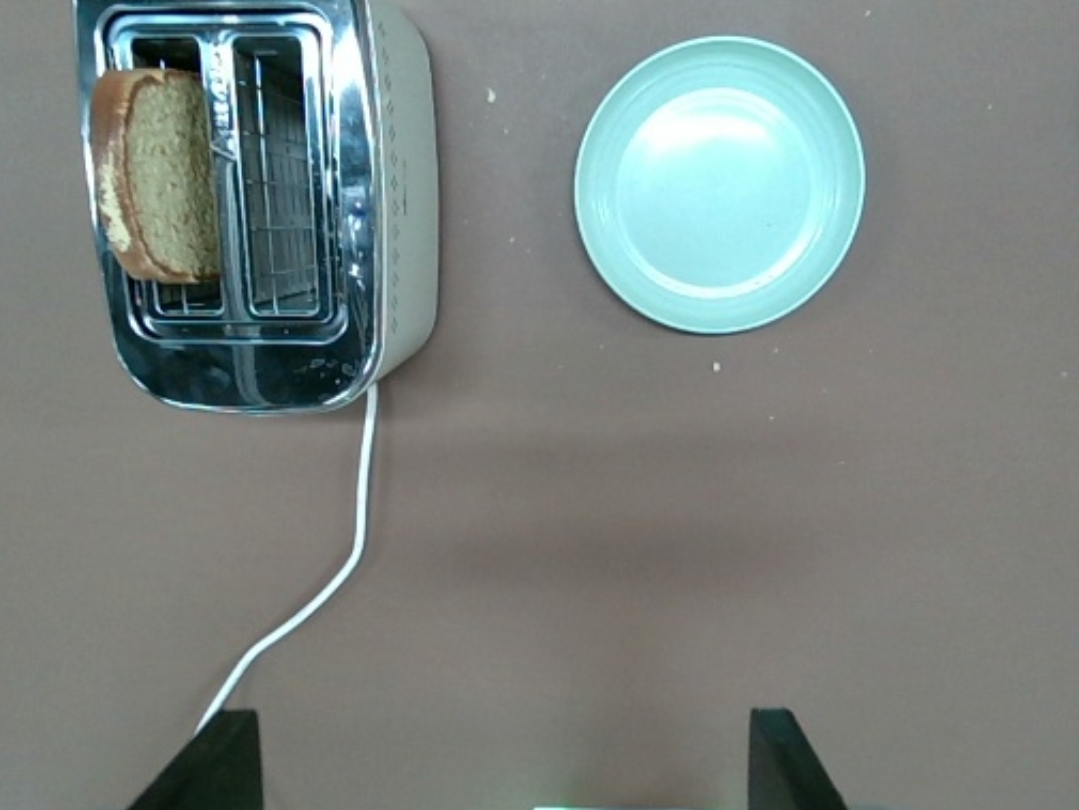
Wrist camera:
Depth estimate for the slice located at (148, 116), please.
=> About 39.6 cm.
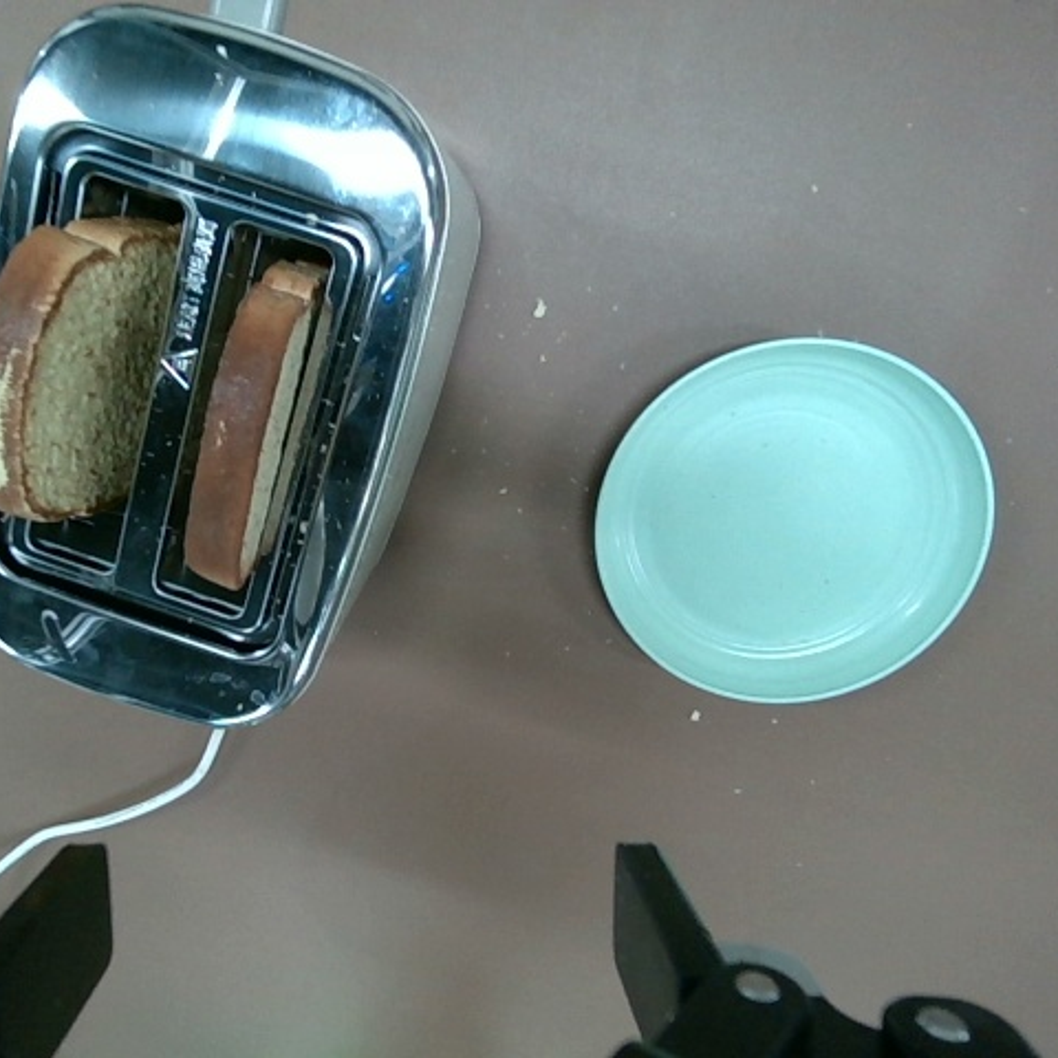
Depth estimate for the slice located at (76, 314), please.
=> About 26.9 cm.
